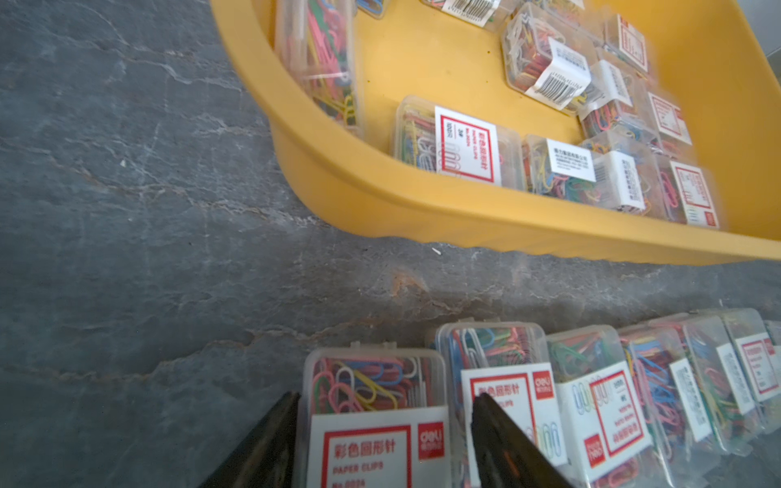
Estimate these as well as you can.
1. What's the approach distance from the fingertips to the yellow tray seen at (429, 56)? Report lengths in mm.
Approximately 143 mm.
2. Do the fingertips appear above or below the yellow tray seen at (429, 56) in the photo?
Below.
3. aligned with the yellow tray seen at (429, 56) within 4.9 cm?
No.
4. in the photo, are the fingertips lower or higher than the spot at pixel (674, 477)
Higher.
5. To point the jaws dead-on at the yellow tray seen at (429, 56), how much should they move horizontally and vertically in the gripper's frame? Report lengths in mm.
Right 27 mm / up 111 mm.
